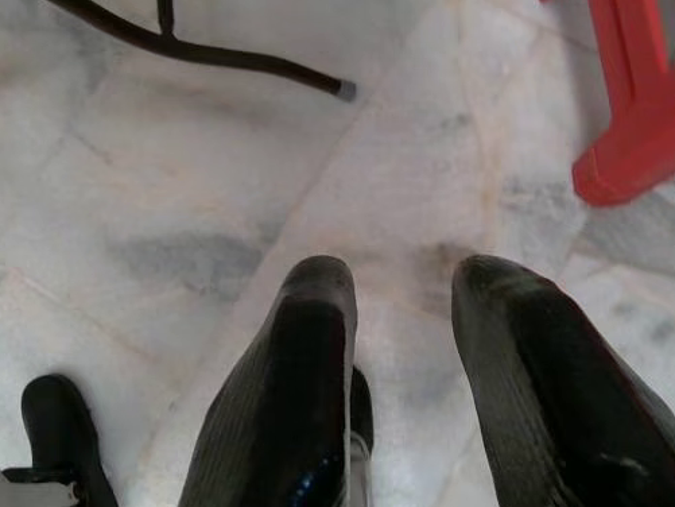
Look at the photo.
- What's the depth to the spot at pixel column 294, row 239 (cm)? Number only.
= 68.2
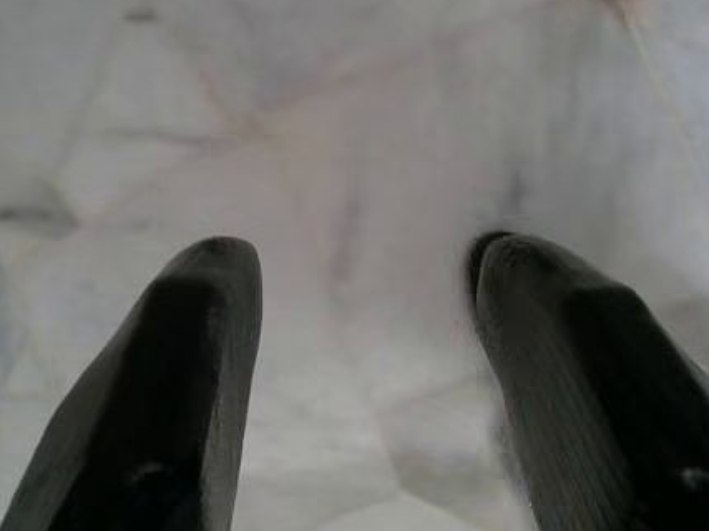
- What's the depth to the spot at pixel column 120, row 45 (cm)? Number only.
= 75.3
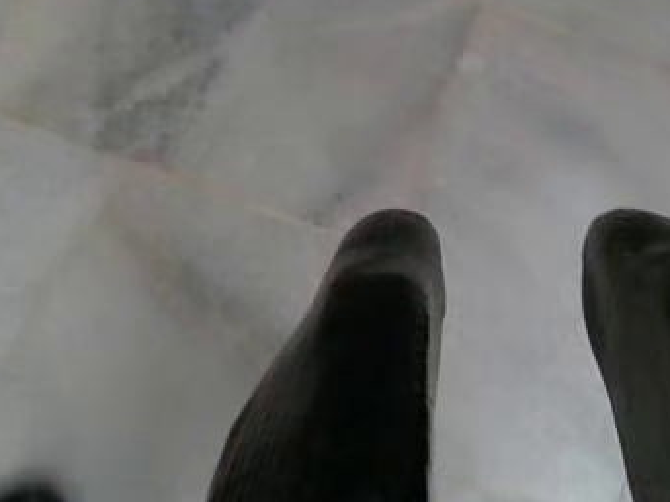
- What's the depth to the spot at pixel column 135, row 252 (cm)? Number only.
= 70.7
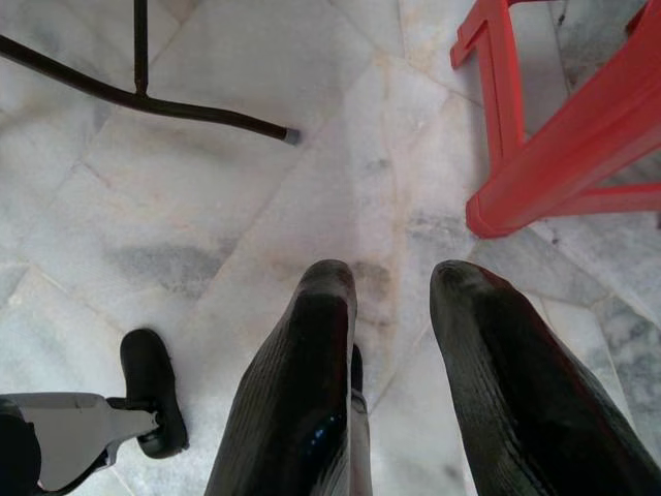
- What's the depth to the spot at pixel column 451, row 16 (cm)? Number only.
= 72.6
